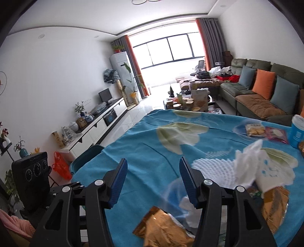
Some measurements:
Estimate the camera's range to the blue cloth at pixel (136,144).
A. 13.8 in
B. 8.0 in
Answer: A.
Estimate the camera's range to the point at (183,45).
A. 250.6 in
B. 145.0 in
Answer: B.
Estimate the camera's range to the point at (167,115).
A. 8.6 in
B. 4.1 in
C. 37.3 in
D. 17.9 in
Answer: D.
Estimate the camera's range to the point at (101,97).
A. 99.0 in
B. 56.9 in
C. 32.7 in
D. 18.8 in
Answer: A.
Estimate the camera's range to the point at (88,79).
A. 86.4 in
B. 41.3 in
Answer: A.
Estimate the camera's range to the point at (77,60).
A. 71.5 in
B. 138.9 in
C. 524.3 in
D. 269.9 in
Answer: A.
